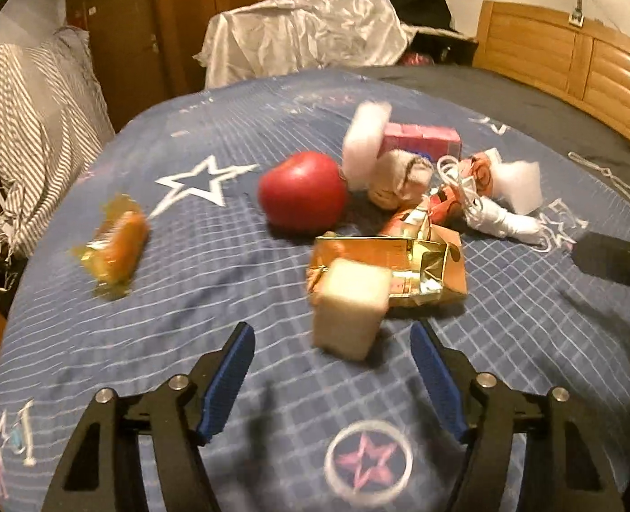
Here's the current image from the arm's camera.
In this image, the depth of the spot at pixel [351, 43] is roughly 119 cm.
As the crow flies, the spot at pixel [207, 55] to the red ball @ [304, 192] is 145 cm.
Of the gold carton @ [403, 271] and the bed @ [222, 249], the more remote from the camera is the bed.
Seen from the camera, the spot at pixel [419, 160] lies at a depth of 21 cm.
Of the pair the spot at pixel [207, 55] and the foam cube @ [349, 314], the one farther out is the spot at pixel [207, 55].
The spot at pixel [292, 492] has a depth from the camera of 9 cm.
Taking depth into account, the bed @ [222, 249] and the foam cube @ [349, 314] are 14 cm apart.
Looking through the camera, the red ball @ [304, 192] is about 21 cm away.
